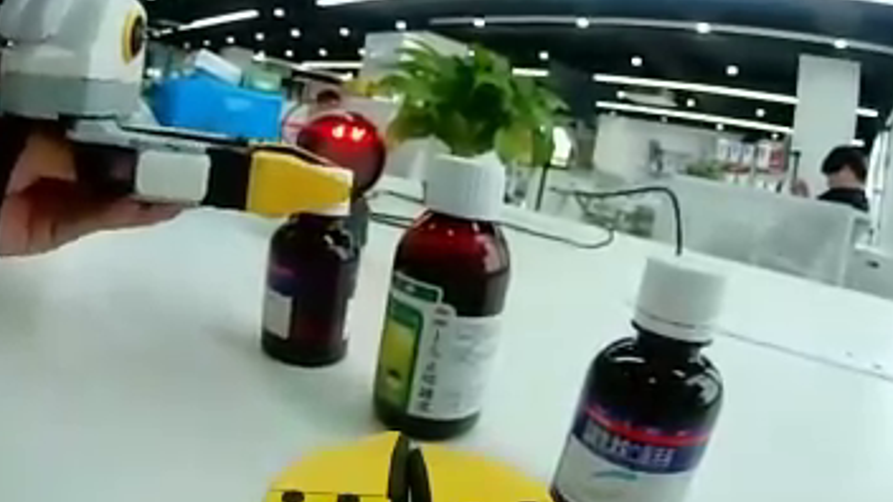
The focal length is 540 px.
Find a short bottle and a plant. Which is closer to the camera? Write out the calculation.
Short bottle: pixel (310, 282), depth ≈ 25.7 cm
Plant: pixel (468, 102), depth ≈ 92.5 cm
Compare the depths: 25.7 < 92.5
Closer: short bottle
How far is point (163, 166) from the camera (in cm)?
21.7
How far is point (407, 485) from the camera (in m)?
0.09
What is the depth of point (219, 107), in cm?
71.0
